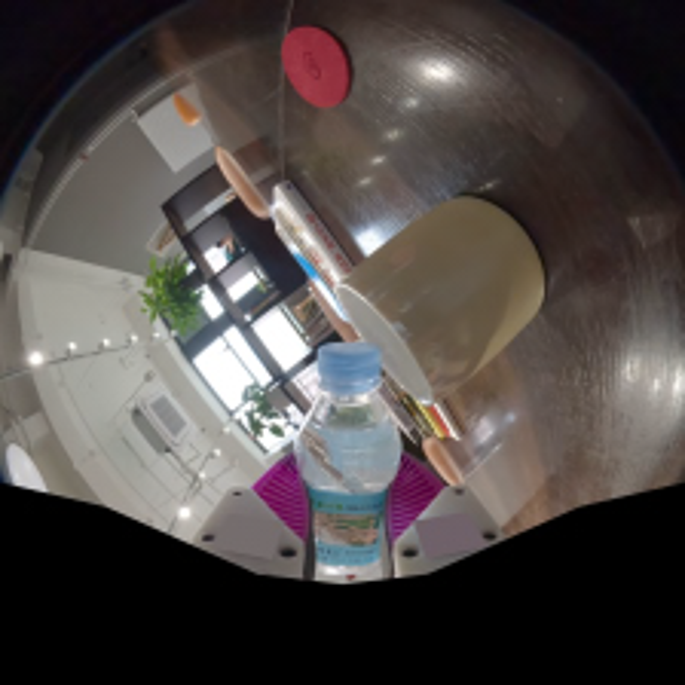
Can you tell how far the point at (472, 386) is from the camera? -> The depth is 30.0 cm.
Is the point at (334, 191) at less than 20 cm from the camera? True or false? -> false
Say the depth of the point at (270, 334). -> That's 578.9 cm.
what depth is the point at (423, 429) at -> It's 50.9 cm away.
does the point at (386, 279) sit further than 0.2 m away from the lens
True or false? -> false
